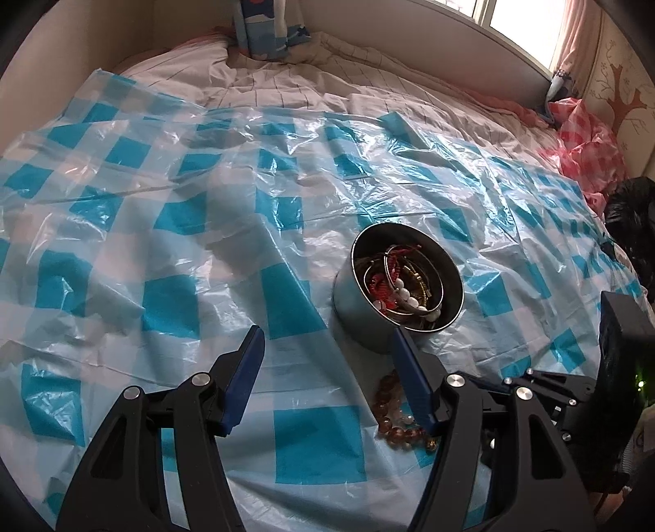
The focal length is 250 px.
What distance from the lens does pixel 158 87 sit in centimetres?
30.8

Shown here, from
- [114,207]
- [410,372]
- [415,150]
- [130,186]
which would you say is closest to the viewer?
[410,372]

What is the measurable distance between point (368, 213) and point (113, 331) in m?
0.273

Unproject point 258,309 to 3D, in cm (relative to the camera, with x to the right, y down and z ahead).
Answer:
(-5.1, 3.3, 18.6)

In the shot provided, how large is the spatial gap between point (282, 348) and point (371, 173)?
265 millimetres

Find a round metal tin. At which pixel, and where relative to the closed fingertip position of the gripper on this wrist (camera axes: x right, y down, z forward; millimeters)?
(355, 316), offset (21, 0, 45)

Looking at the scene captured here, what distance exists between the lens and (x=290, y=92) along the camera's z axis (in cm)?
48.2

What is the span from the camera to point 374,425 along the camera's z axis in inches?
5.54

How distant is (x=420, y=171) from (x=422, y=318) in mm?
280

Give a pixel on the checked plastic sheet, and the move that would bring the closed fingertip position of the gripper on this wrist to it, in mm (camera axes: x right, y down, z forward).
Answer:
(172, 221), offset (-157, -81, 91)

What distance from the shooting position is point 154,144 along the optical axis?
27.1 centimetres

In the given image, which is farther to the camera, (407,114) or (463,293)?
(407,114)

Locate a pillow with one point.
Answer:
(266, 24)

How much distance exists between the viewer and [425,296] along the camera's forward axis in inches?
7.72

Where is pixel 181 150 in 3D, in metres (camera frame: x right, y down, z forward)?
(-0.210, -0.169, 0.298)

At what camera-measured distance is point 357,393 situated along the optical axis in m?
0.153

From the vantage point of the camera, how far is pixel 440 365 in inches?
3.37

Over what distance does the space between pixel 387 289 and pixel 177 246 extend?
0.608 feet

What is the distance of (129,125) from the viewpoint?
24.8 cm

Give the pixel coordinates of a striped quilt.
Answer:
(310, 77)

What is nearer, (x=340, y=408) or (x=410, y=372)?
(x=410, y=372)
